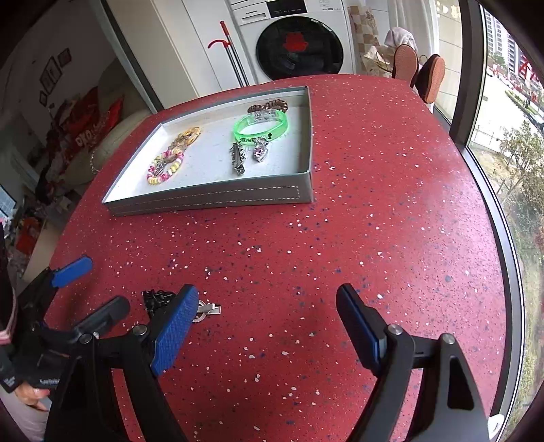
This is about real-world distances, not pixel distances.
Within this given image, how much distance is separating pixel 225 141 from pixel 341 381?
0.30m

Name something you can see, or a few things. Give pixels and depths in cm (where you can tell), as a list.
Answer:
- pink-yellow bead bracelet (166, 168)
- red speckled table (374, 204): 16.5 cm
- green bangle (261, 128)
- silver hair clip (237, 158): 22.6 cm
- grey tray (211, 199): 19.7 cm

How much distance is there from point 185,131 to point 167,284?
273 mm

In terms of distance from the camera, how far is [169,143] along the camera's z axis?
0.34 m

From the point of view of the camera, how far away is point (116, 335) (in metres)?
0.16

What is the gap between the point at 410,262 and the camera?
13.0cm

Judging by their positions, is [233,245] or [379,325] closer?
[379,325]

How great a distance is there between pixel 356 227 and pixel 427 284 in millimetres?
75

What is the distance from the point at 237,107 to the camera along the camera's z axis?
30.3cm

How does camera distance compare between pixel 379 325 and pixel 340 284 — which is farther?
pixel 340 284

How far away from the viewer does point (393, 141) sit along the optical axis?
0.20 m

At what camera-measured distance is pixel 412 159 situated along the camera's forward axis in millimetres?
179

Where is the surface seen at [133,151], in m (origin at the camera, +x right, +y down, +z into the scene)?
(-0.322, -0.197, 0.404)

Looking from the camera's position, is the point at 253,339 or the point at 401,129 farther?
the point at 401,129

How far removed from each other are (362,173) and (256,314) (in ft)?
0.53

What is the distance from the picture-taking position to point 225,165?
239 millimetres

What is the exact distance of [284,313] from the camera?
13.9 centimetres

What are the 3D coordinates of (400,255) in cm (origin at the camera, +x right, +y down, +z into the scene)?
(10.3, 1.7, 13.6)
